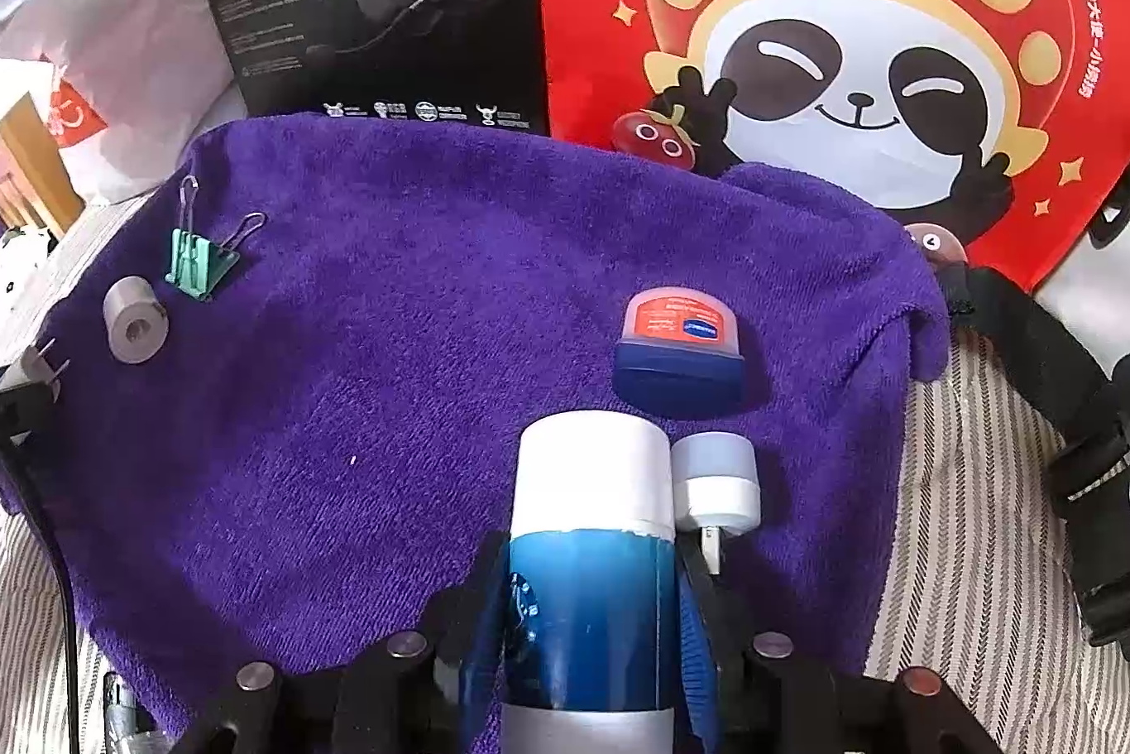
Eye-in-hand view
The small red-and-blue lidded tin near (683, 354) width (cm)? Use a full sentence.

To grasp the small red-and-blue lidded tin near (683, 354), the gripper must open about 3.5 cm.

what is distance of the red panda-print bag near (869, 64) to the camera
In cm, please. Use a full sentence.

In camera coordinates, the red panda-print bag near (869, 64) has a depth of 11.4 cm.

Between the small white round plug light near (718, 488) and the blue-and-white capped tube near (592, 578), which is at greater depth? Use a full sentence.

Of the small white round plug light near (718, 488) and the blue-and-white capped tube near (592, 578), the one sitting further away is the small white round plug light.

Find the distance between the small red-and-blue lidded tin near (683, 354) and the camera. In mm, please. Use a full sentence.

The depth of the small red-and-blue lidded tin near (683, 354) is 132 mm.

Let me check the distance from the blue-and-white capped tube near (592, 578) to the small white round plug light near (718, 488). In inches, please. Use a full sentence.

Taking depth into account, the blue-and-white capped tube near (592, 578) and the small white round plug light near (718, 488) are 1.5 in apart.

